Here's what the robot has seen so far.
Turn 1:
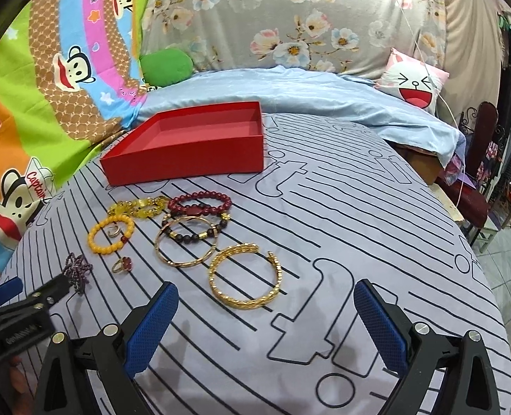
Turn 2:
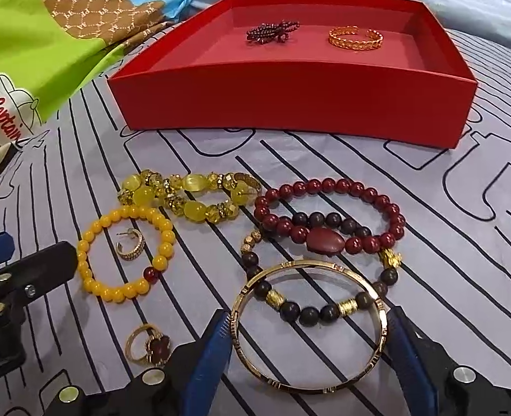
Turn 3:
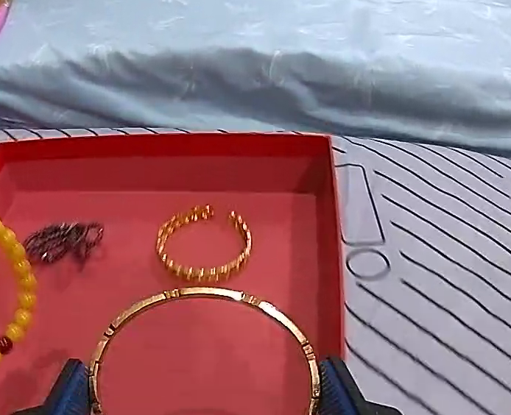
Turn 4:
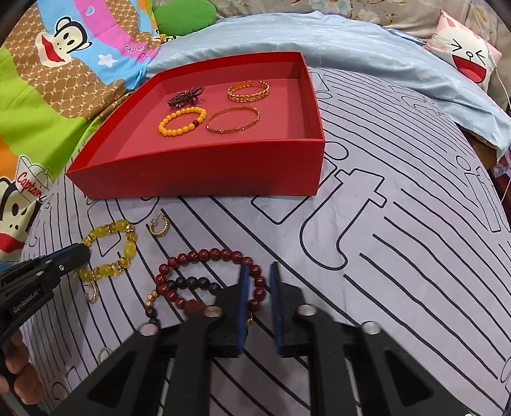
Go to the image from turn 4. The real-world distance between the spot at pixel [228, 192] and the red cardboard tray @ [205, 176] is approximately 2.2 cm.
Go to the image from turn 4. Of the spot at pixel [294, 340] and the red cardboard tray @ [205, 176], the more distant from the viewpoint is the red cardboard tray @ [205, 176].
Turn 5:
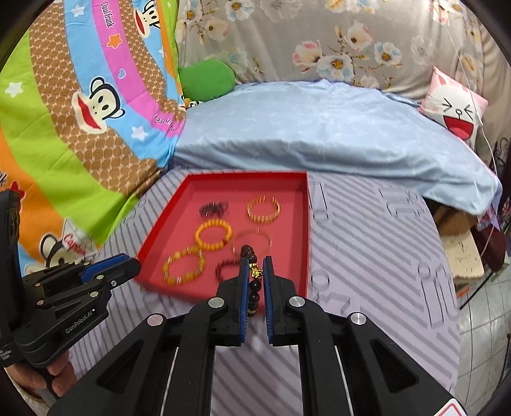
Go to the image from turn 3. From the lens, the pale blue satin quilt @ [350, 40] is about 42.5 cm away.
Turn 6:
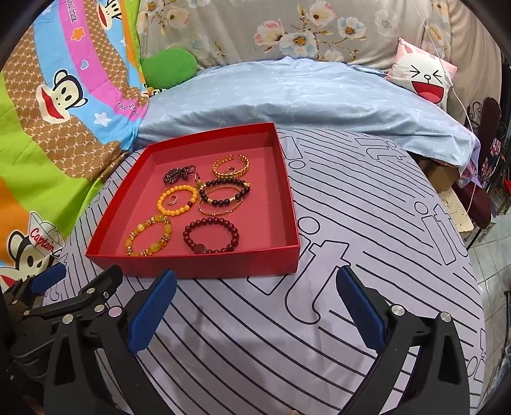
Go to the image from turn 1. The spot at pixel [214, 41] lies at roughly 101.7 cm from the camera.
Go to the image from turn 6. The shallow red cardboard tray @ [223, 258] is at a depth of 15.3 cm.
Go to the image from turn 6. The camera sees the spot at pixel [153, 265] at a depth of 16.4 cm.
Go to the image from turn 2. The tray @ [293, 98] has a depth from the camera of 17.0 cm.
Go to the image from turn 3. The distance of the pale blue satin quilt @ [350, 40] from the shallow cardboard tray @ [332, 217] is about 25.9 cm.
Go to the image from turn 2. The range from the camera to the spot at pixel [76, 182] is 20.7 cm.
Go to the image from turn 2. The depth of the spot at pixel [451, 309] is 10.7 cm.
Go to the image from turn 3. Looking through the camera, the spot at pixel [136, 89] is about 44.6 cm away.
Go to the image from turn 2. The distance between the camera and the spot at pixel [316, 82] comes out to 15.7 cm.
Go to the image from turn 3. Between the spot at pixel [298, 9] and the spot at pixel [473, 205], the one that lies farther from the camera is the spot at pixel [298, 9].
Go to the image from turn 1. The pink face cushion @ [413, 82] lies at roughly 77.4 cm from the camera.
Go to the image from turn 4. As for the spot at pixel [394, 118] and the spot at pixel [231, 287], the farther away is the spot at pixel [394, 118].
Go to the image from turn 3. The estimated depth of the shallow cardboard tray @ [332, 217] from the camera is 23.8 cm.
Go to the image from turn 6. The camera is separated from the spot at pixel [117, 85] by 47.3 cm.
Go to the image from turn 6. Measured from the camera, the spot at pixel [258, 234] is 21.7 cm away.
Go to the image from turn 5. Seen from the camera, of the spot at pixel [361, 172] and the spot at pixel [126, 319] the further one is the spot at pixel [361, 172].
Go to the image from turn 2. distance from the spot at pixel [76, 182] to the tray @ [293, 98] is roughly 16.6 cm
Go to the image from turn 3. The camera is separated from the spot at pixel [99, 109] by 45.9 cm.
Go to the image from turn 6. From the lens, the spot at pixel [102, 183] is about 37.4 cm away.
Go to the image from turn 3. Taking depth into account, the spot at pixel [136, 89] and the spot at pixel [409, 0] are 37.1 cm apart.
